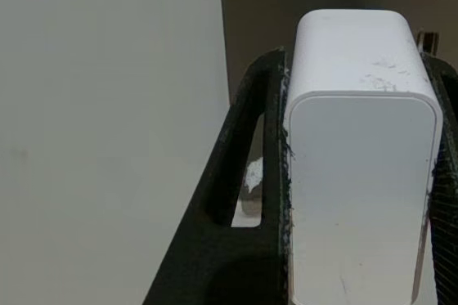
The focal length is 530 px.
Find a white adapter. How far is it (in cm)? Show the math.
Pixel: (361, 114)
Endpoints: (289, 161), (435, 161)
Apparent size = 435 - 289 = 146 px
Physical size ~ 2.8 cm
Distance = focal length * physical size / apparent size = 530 * 2.8 / 146 = 10.2 cm
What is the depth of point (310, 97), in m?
0.095
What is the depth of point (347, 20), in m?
0.122
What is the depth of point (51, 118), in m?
0.196
